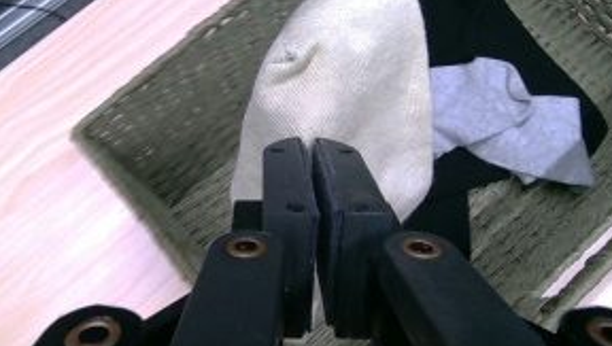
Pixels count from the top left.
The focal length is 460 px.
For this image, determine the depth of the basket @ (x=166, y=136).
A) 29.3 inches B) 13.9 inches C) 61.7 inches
B

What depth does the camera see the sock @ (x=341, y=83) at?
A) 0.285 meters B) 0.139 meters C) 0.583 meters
B

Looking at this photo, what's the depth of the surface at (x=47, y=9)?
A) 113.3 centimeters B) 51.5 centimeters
A

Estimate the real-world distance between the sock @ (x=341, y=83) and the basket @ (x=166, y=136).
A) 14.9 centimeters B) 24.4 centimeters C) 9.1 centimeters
B

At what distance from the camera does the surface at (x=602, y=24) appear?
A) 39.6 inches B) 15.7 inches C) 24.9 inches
B

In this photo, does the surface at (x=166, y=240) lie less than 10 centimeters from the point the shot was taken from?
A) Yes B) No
B

